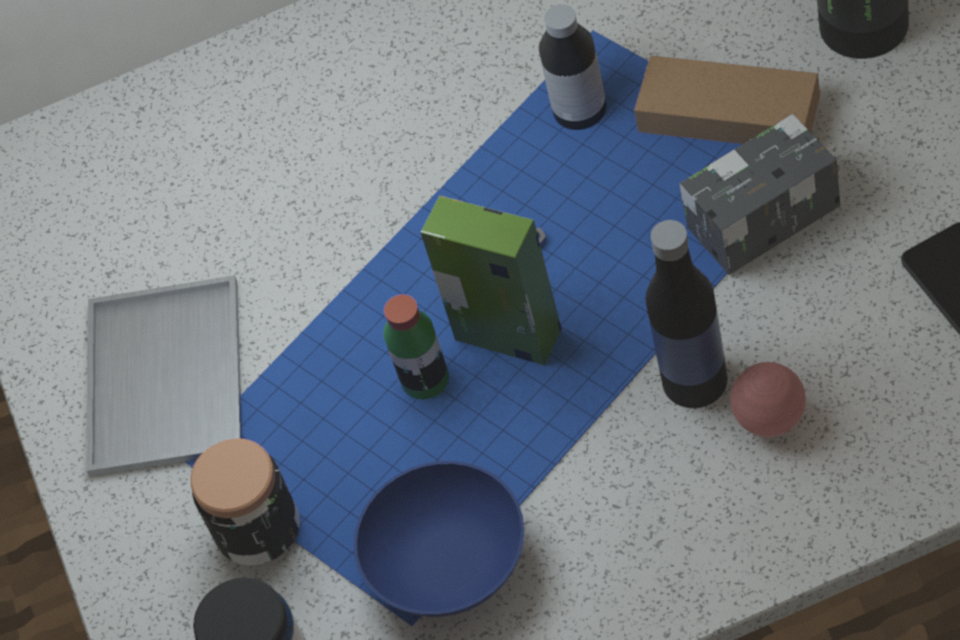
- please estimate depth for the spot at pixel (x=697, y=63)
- 2.4 m.
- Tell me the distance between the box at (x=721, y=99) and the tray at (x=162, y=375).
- 0.6 m.
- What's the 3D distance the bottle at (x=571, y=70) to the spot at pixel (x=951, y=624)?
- 1.1 m.
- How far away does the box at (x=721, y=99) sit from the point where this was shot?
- 2.4 m.
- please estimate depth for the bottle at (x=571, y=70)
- 2.4 m.
